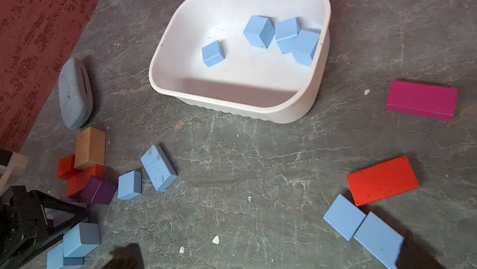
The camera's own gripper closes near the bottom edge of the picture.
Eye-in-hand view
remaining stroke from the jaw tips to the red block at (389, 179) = 13.7 cm
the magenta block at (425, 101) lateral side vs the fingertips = right
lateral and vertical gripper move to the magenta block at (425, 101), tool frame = right by 16.0 cm and down by 2.2 cm
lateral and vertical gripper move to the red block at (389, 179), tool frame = right by 11.7 cm and down by 7.8 cm
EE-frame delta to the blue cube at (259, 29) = left by 1.2 cm, up by 2.0 cm and forward by 31.3 cm
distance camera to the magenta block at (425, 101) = 26.7 cm
